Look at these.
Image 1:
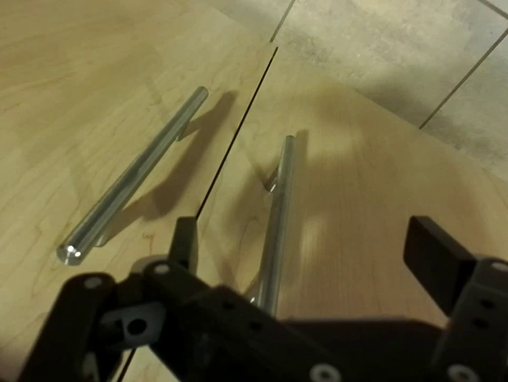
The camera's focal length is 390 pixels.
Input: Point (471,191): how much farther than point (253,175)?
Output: Around 25.4 cm.
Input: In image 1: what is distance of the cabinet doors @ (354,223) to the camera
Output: Around 35.1 cm.
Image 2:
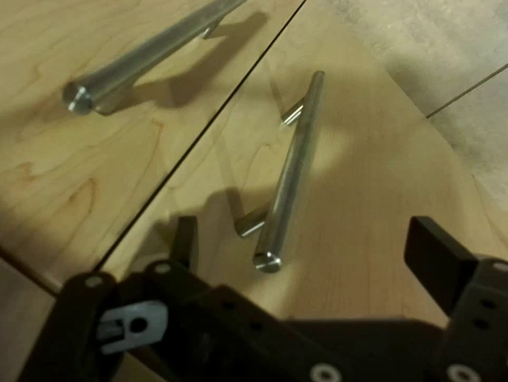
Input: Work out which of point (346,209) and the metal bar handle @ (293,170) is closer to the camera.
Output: The metal bar handle @ (293,170).
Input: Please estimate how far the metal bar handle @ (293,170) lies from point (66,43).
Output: Around 12.3 cm.
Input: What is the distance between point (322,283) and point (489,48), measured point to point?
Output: Around 67.7 cm.
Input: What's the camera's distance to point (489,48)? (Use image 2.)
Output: Around 70.3 cm.
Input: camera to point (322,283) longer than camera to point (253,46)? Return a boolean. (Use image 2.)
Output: False
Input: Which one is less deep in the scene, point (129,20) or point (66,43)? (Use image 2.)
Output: Point (66,43).
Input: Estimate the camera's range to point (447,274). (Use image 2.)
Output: Around 13.6 cm.
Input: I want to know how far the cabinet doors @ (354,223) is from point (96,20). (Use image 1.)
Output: Around 32.9 cm.
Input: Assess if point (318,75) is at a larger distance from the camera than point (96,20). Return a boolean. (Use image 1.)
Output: True
